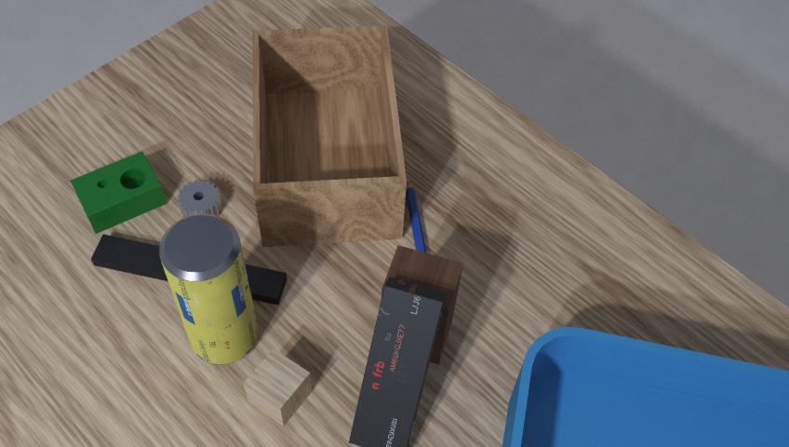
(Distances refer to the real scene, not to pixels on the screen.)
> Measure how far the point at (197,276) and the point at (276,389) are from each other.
11.4 centimetres.
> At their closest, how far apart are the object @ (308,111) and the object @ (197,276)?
6.0 centimetres.
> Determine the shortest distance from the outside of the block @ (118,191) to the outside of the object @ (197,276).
11.4 centimetres.
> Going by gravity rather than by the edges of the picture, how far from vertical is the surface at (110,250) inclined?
90°.
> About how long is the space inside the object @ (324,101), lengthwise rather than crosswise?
16.2 centimetres.
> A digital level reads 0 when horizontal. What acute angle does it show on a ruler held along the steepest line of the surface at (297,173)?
0°.
